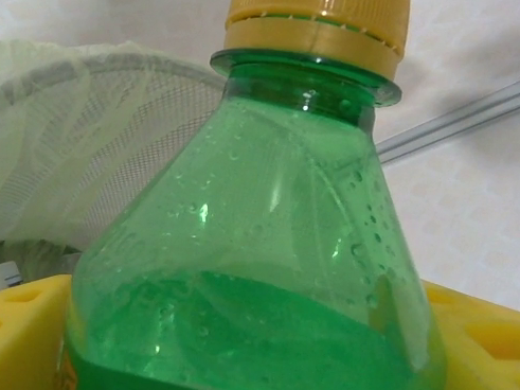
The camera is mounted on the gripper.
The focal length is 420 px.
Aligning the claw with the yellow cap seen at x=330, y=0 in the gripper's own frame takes 2 centimeters to the right and 6 centimeters up.
